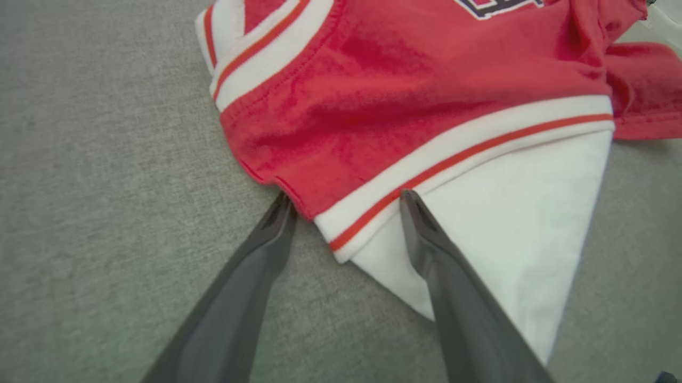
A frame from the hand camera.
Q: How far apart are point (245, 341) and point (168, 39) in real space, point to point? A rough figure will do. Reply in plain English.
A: The vector from point (245, 341) to point (168, 39) has a length of 15 centimetres.
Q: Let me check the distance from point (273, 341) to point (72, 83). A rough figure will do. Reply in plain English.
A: Point (273, 341) and point (72, 83) sit about 14 centimetres from each other.
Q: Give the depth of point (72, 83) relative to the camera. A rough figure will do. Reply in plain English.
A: Along the camera's viewing axis, point (72, 83) is 11 centimetres out.
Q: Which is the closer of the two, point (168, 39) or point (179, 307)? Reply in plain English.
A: Of point (168, 39) and point (179, 307), the one in front from the camera's view is point (179, 307).
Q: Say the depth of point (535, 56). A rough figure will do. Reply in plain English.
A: Seen from the camera, point (535, 56) lies at a depth of 13 centimetres.
